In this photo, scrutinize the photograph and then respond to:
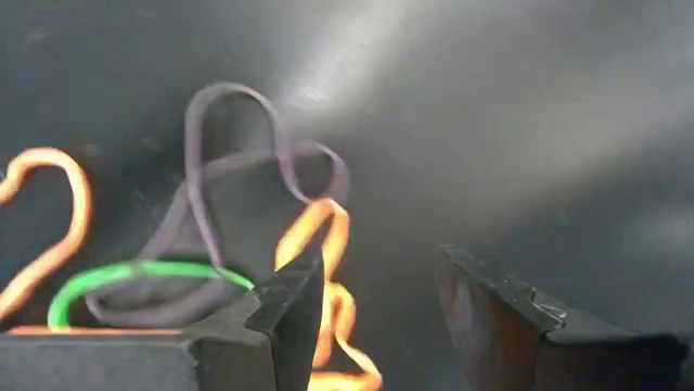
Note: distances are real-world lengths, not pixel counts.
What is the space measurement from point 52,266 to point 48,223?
16 mm

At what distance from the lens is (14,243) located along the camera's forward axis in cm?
11.7

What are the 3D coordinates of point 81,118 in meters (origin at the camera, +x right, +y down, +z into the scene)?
(-0.088, -0.026, 0.114)

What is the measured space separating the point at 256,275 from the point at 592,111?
19.2 centimetres

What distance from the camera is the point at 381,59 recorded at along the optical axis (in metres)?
0.141

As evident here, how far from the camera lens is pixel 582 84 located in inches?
7.10

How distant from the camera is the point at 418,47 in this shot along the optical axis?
5.72 inches

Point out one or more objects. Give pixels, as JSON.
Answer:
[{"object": "green band", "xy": [144, 269]}, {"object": "orange band", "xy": [325, 250]}]

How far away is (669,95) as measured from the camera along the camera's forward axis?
205 millimetres

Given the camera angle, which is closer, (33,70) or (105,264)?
(33,70)

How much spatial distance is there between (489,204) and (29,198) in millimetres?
189

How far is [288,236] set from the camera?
0.487 ft

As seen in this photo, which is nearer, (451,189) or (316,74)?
(316,74)

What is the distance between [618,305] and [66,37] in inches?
13.19

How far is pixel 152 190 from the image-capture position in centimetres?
12.6

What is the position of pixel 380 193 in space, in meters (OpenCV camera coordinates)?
(0.013, -0.002, 0.157)

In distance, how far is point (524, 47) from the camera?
0.533 feet
